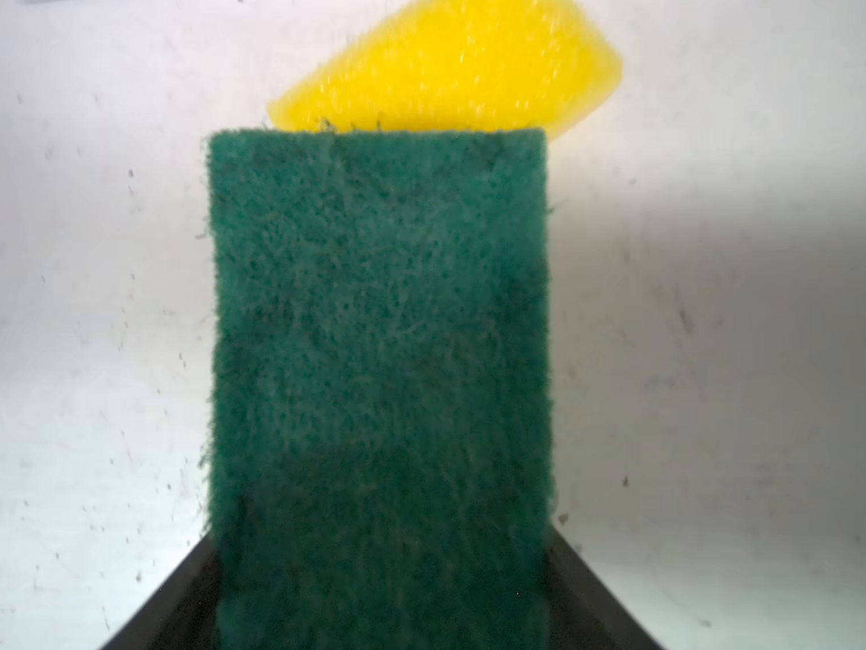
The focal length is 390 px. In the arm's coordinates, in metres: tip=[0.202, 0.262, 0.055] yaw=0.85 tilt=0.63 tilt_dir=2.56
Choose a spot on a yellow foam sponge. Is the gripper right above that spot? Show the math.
Yellow foam sponge: at (490, 56)
Spot straight below the gripper: (392, 470)
Offset right in the picture ~ 0.037 m
Offset up in the picture ~ 0.141 m
Picture right, in the arm's axes = (cos(yaw), sin(yaw)) = (cos(0.85), sin(0.85)) = (0.660, 0.751)
Picture up, in the arm's axes = (-sin(yaw), cos(yaw)) = (-0.751, 0.660)
Move = offset right * picture right + offset up * picture up = 0.037 * (0.660, 0.751) + 0.141 * (-0.751, 0.660) = (-0.081, 0.121) m
Goal = tip + move = (0.202, 0.262) + (-0.081, 0.121) = (0.121, 0.383) m
Length of the move = sqrt((-0.081)**2 + 0.121**2) = 0.146 m
Lined up (within 0.02 m)? 0.146 >= 0.02, so no
